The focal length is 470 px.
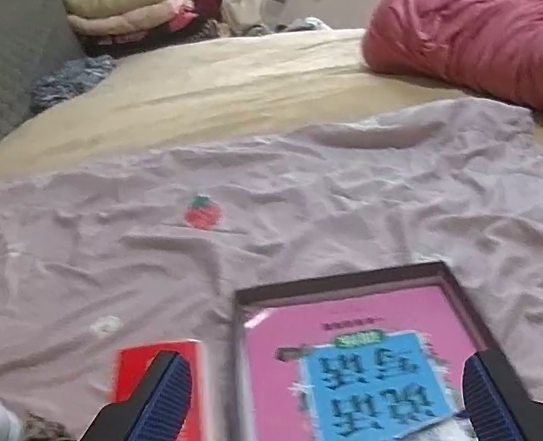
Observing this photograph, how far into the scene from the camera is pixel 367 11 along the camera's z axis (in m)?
2.81

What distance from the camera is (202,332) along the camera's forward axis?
46.8 centimetres

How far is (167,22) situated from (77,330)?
172.2cm

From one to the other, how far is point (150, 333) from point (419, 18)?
0.98 m

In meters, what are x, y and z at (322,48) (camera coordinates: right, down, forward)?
(0.162, -0.585, 1.516)

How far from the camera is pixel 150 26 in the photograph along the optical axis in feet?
6.11

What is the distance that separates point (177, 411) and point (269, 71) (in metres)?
1.30

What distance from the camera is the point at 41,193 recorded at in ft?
2.54

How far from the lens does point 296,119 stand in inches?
37.51

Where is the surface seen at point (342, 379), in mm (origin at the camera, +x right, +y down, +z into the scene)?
(60, 139, 390)

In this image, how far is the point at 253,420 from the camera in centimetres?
36.5

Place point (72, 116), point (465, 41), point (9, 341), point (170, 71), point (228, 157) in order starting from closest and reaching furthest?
point (9, 341) < point (228, 157) < point (465, 41) < point (72, 116) < point (170, 71)

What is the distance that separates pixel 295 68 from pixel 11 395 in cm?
116.1

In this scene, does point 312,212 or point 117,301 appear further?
point 312,212

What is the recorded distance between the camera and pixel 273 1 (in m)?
2.78

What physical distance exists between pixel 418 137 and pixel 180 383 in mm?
723

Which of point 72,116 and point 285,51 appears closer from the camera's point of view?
point 72,116

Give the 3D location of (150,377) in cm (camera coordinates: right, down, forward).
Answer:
(-3.0, 3.7, 10.6)

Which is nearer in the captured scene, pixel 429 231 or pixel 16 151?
pixel 429 231

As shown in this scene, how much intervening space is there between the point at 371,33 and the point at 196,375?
1087 mm

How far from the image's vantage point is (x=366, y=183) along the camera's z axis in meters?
0.67

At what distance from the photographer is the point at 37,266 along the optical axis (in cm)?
61.2

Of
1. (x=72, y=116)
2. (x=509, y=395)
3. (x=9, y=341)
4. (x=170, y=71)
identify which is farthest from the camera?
(x=170, y=71)
